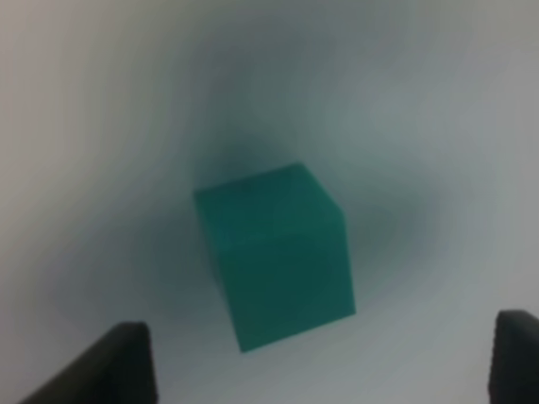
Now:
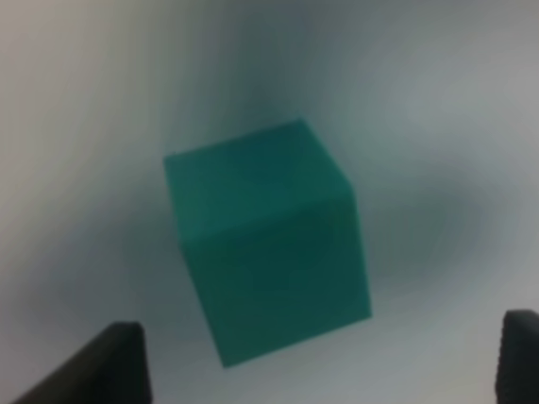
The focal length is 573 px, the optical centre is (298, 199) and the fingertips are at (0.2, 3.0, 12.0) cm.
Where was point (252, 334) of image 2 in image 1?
[262, 323]
